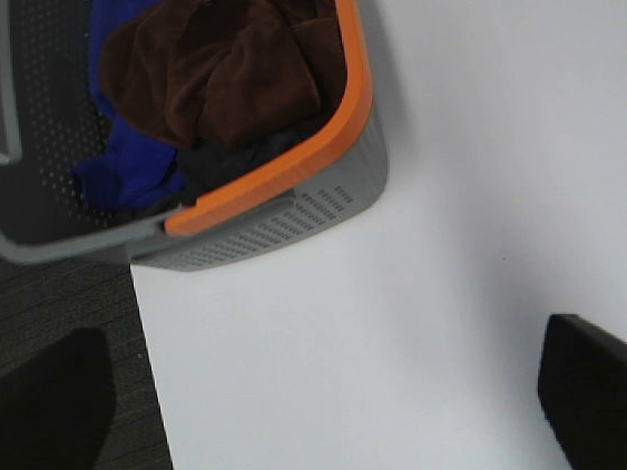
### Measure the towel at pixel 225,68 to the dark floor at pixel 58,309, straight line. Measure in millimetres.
1162

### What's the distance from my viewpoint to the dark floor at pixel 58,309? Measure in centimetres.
138.7

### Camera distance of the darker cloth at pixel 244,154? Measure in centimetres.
43.2

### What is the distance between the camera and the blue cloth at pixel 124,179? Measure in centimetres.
47.4

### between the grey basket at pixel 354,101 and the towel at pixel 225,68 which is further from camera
towel

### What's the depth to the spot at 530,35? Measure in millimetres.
472

